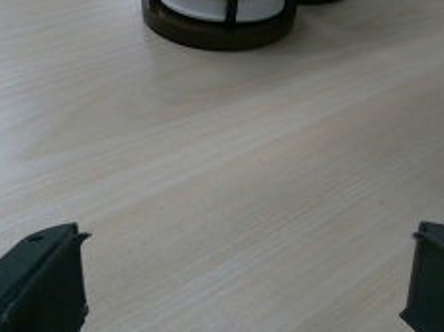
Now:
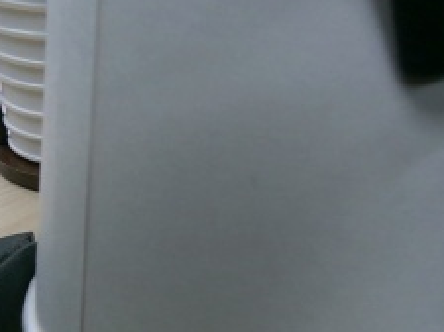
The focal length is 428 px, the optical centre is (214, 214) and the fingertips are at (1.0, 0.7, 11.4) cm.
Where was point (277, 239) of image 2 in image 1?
out of view
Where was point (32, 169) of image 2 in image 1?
[192, 26]
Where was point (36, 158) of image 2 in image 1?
[199, 14]
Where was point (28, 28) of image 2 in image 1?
out of view
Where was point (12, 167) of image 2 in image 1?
[164, 20]
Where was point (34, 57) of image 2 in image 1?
out of view
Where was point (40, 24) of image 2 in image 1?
out of view
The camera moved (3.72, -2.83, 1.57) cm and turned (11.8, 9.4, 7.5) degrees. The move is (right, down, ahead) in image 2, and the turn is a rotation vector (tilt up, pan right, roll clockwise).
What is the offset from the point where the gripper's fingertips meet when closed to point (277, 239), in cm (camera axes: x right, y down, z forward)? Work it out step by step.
In image 1: out of view, so can't triangulate
Estimated depth ≈ 5.0 cm
Right of the camera = (x − centre x) × depth / focal length = (277 − 214) × 5.0 / 428 = 0.7 cm
Down from the camera = (y − centre y) × depth / focal length = (239 − 214) × 5.0 / 428 = 0.3 cm
Offset = (right, down, depth) − fingertips = (0.7, 0.3, 5.0) − (1.0, 0.7, 11.4) = (-0.3, -0.4, -6.4) cm
Between the fingers? no
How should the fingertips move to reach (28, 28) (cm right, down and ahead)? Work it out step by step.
In image 1: out of view, so can't triangulate
Estimated depth ≈ 22.0 cm
Right of the camera = (x − centre x) × depth / focal length = (28 − 214) × 22.0 / 428 = -9.6 cm
Down from the camera = (y − centre y) × depth / focal length = (28 − 214) × 22.0 / 428 = -9.6 cm
Offset = (right, down, depth) − fingertips = (-9.6, -9.6, 22.0) − (1.0, 0.7, 11.4) = (-10.6, -10.3, 10.6) cm
Between the fingers? no
